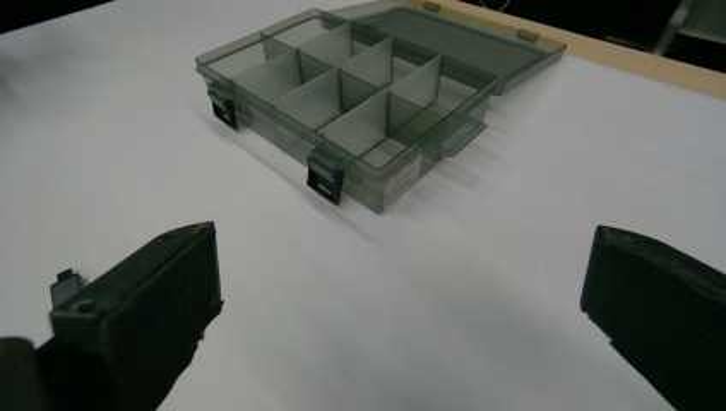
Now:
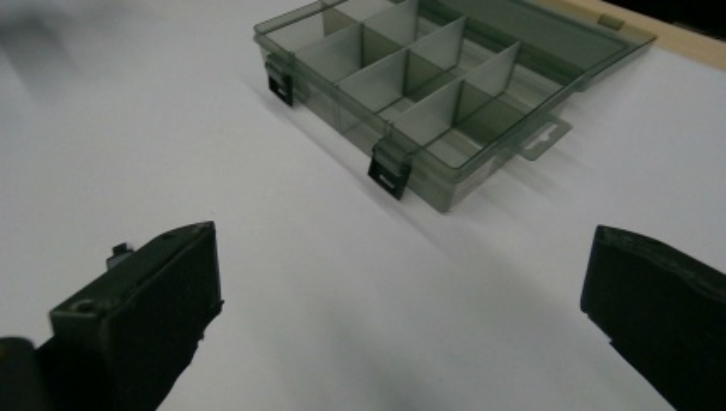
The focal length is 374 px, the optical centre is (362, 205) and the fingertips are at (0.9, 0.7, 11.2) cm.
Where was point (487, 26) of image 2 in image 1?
[413, 45]
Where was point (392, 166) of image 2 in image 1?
[326, 173]
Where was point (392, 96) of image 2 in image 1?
[331, 113]
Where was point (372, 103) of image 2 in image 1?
[309, 119]
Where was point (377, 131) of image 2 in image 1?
[311, 142]
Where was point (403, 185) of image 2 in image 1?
[338, 191]
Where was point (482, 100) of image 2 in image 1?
[412, 110]
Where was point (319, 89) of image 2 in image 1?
[260, 111]
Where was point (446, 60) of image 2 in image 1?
[379, 78]
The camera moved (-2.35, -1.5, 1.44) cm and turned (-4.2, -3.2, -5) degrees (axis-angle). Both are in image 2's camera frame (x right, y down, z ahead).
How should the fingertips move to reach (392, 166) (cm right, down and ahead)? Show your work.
Match in image 1: (326, 173)
Lens distortion: small
With the camera's turn undone = (326, 173) rotated by (4.2, 3.2, 5) degrees = (351, 143)
Disparity in x = 351 - 392 = -41 px
Pixels from centre = 351 - 362 = -11 px
Depth = (focal length * move right - pixels from centre * move ahead) / disparity = (374 * (-2.35) - (-11) * 1.44) / (-41) = (-878.9 - (-15.84)) / (-41) = -863.06 / (-41) = 21.1 cm
Right of the camera = (x - centre x) * depth / focal length = (392 - 362) * 21.1 / 374 = 1.7 cm
Down from the camera = (y - centre y) * depth / focal length = (166 - 205) * 21.1 / 374 = -2.2 cm
Offset = (right, down, depth) - fingertips = (1.7, -2.2, 21.1) - (0.9, 0.7, 11.2) = (0.8, -2.9, 9.9) cm
Would the fingertips close on that exact spot? no
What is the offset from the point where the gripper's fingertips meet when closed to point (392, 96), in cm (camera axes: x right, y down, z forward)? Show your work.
Match in image 1: (331, 113)
Lens distortion: small
With the camera's turn undone = (331, 113) rotated by (4.2, 3.2, 5) degrees = (361, 82)
Disparity in x = 361 - 392 = -31 px
Pixels from centre = 361 - 362 = -1 px
Depth = (focal length * move right - pixels from centre * move ahead) / disparity = (374 * (-2.35) - (-1) * 1.44) / (-31) = (-878.9 - (-1.44)) / (-31) = -877.46 / (-31) = 28.3 cm
Right of the camera = (x - centre x) * depth / focal length = (392 - 362) * 28.3 / 374 = 2.3 cm
Down from the camera = (y - centre y) * depth / focal length = (96 - 205) * 28.3 / 374 = -8.2 cm
Offset = (right, down, depth) - fingertips = (2.3, -8.2, 28.3) - (0.9, 0.7, 11.2) = (1.4, -8.9, 17.1) cm
Would the fingertips close on that exact spot? no
